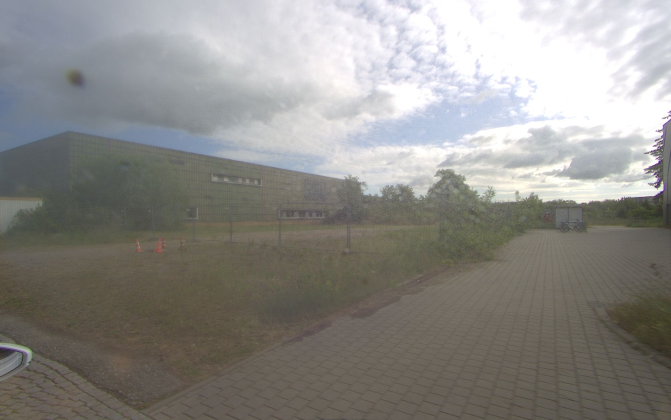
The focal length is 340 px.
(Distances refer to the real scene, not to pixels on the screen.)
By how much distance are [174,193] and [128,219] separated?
4040 millimetres

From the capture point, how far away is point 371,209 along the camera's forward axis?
58907 millimetres

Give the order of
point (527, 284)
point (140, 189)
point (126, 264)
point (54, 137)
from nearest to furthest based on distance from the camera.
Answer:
point (527, 284), point (126, 264), point (140, 189), point (54, 137)

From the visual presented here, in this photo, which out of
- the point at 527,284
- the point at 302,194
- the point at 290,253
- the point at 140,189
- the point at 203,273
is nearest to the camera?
the point at 527,284

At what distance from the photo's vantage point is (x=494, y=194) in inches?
566

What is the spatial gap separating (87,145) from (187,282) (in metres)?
40.1

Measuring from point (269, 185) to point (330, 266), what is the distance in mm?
56172

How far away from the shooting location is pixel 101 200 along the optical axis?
26948 millimetres

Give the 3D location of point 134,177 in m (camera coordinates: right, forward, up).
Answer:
(-15.84, 26.97, 2.90)

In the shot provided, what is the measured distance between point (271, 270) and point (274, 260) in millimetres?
589

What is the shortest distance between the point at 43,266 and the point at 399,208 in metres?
64.6

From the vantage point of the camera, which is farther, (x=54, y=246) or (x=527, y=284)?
(x=54, y=246)

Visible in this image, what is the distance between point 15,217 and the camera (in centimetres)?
2255

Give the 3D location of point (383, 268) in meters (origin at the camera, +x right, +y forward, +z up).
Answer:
(1.21, 8.68, -1.27)

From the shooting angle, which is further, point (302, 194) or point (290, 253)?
point (302, 194)

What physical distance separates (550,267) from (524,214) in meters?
22.4

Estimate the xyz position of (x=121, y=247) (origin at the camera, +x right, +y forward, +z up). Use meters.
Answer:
(-10.18, 16.27, -1.40)

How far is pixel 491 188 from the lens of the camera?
14.3 meters

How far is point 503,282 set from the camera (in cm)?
755

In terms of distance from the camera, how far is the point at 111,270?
9425mm

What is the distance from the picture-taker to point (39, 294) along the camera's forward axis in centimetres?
677

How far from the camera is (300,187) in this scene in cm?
7106

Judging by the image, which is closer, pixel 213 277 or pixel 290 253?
pixel 213 277
